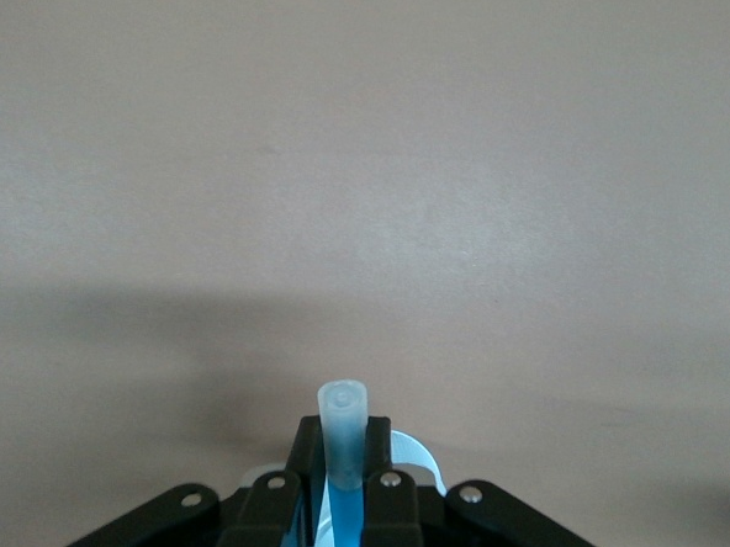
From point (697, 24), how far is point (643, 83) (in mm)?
55

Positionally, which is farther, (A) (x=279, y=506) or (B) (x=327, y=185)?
(B) (x=327, y=185)

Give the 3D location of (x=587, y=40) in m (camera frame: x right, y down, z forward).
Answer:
(0.145, -0.152, 0.303)

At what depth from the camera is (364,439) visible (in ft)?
0.49

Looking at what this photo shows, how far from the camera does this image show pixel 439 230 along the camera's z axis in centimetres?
30.0

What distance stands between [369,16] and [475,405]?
25.5 centimetres

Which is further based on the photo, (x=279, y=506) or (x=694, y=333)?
(x=694, y=333)

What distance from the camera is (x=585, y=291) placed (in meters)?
0.31

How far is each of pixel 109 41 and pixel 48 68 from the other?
0.04m

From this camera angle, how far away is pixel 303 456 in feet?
0.44

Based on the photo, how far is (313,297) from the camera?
0.30 meters

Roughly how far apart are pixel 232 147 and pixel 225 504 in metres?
0.23

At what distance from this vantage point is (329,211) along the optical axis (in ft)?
0.97

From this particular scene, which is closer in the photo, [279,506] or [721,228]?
[279,506]

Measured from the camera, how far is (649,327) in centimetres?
30.9

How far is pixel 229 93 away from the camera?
0.958ft

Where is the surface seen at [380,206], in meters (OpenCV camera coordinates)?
(0.010, -0.042, 0.298)

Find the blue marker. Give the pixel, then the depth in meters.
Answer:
(343, 431), 0.146 meters
